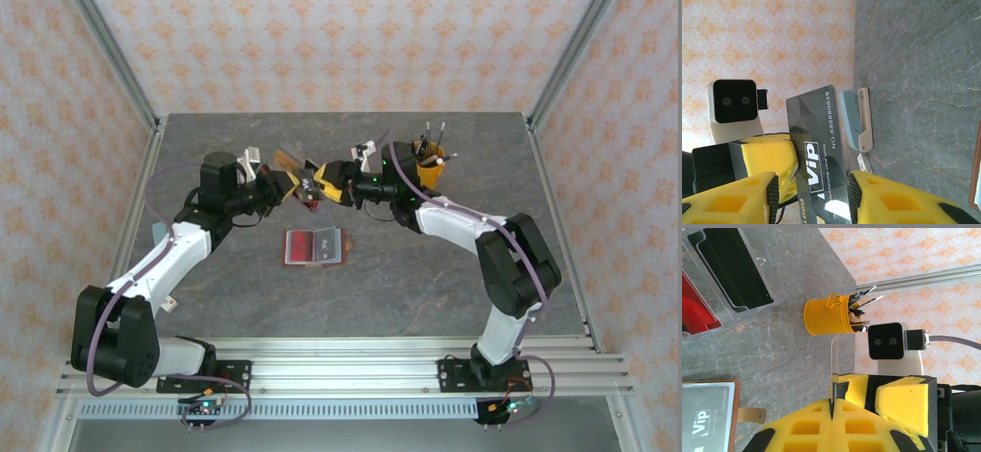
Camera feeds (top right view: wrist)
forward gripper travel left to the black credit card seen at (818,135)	0.025 metres
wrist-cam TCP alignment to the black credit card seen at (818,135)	right by 0.003 metres / up by 0.007 metres
